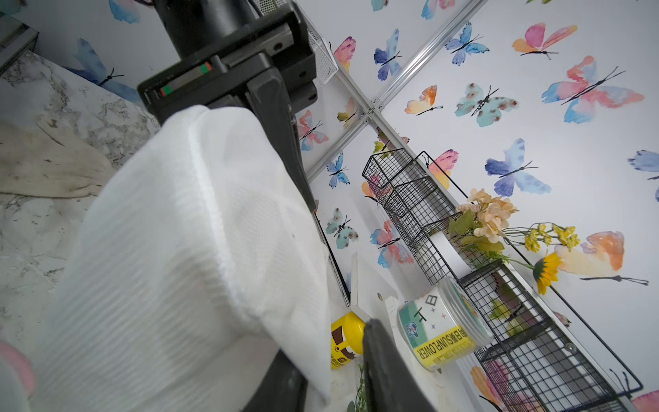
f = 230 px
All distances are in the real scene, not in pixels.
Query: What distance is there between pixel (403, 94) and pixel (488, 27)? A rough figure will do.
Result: Between pixel (403, 94) and pixel (488, 27), the distance is 28 cm.
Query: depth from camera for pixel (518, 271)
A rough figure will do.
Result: In this image, the depth of pixel (518, 271) is roughly 46 cm.
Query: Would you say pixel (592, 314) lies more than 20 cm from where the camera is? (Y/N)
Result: Y
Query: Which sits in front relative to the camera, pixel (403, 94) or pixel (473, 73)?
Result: Between pixel (403, 94) and pixel (473, 73), the one closer to the camera is pixel (473, 73).
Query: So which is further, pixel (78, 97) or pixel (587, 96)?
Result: Looking at pixel (78, 97) and pixel (587, 96), the one further back is pixel (587, 96).
